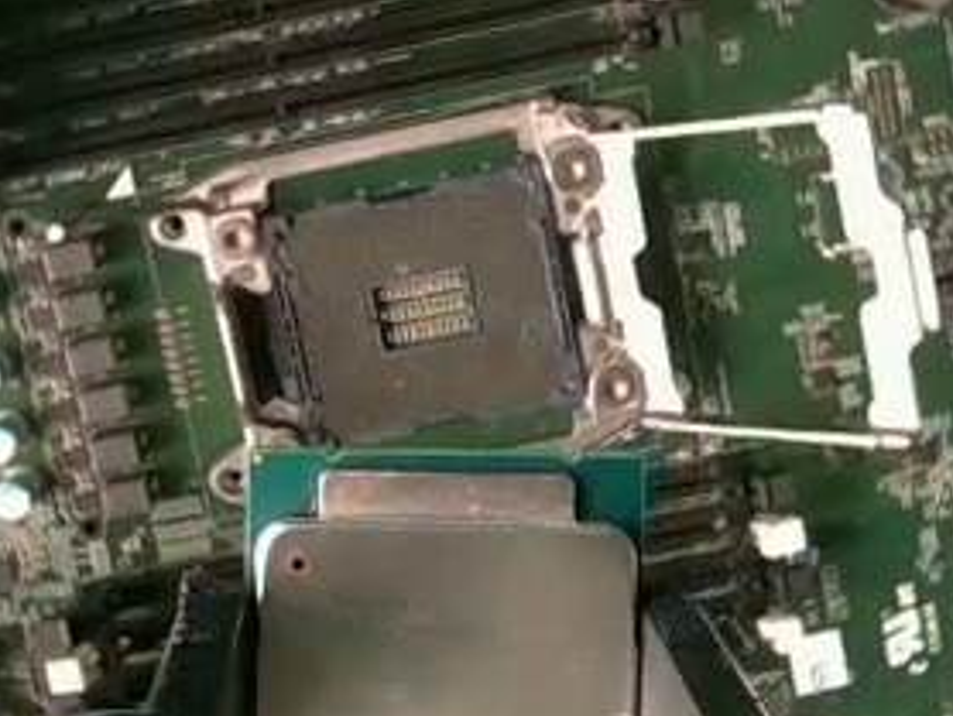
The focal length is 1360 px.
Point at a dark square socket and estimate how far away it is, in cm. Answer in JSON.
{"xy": [416, 310], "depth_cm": 28.4}
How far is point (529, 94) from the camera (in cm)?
28.1
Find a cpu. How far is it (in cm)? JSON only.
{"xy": [440, 690], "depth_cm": 15.0}
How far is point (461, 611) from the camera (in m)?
0.149
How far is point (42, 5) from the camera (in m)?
0.278
